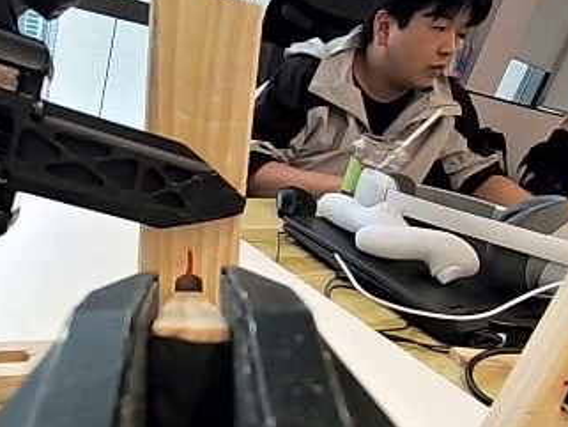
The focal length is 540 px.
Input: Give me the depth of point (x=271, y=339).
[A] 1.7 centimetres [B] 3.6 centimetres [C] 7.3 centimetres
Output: C
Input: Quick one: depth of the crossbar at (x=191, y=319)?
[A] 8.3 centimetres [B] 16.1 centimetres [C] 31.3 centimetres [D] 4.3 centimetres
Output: A
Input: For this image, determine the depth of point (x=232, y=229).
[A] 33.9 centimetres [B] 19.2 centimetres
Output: B
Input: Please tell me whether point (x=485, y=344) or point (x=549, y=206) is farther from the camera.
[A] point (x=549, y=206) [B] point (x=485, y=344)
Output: A
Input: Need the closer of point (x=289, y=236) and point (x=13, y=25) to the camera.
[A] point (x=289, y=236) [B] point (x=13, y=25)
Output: B
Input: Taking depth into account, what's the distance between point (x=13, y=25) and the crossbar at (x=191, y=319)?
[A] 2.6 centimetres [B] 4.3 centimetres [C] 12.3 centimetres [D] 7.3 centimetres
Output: C
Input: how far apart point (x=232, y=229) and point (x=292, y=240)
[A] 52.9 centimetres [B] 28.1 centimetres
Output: A
